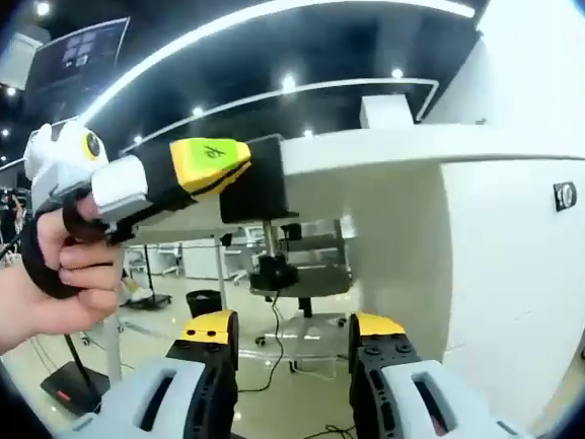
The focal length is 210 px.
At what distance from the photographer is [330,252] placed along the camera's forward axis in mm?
1346

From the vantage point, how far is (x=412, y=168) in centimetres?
13.6

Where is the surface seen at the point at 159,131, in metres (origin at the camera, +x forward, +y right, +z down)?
(3.387, -2.647, -1.713)

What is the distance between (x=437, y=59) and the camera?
1960mm

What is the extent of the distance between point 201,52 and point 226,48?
0.344 meters

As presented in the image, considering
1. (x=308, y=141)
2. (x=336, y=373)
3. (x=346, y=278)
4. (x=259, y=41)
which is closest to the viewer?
(x=308, y=141)

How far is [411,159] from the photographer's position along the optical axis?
0.397ft

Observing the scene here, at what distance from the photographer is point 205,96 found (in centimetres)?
288.6

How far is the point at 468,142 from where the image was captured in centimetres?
10.9

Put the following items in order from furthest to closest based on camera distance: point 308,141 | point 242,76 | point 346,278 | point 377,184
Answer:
1. point 242,76
2. point 346,278
3. point 377,184
4. point 308,141

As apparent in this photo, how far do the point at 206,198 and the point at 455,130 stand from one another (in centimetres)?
18.6

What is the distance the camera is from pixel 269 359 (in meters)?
0.955

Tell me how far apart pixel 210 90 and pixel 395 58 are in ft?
9.491

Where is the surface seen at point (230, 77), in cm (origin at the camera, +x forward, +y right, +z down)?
(256.8, -93.1, -208.7)

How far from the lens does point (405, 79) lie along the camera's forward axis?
240.9 cm

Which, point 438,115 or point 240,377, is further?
point 438,115

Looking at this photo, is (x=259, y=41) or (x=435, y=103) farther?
(x=435, y=103)

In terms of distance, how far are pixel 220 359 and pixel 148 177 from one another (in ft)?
0.305

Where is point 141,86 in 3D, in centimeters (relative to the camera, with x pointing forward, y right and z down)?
(218.2, -233.5, -199.1)

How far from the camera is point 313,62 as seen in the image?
2431mm

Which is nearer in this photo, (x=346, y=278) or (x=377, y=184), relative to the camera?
(x=377, y=184)

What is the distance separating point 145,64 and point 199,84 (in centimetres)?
117.4

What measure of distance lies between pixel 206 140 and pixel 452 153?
0.525 feet
